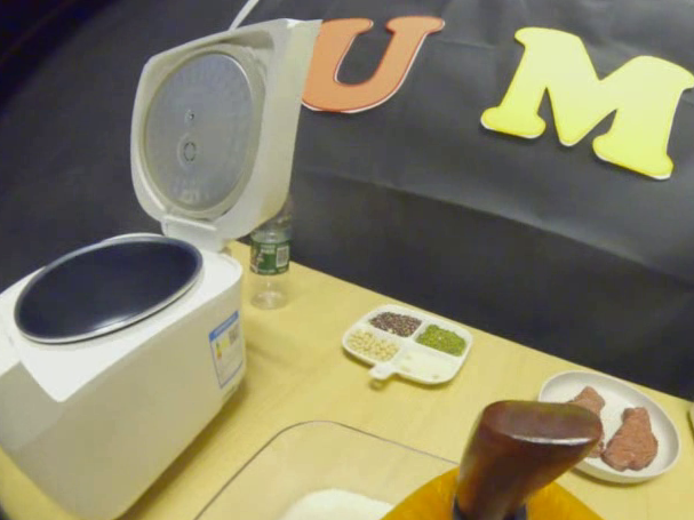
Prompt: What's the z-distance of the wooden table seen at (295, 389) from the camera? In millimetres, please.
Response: Approx. 392 mm

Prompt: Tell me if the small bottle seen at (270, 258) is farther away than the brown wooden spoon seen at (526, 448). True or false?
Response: True

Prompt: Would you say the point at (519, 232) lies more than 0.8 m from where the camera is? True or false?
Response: False

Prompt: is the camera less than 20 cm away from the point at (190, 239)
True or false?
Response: False

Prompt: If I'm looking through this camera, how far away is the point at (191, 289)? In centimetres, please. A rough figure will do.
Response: Approx. 27 cm

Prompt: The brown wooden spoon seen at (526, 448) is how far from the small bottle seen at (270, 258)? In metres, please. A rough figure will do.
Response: Approx. 0.49 m

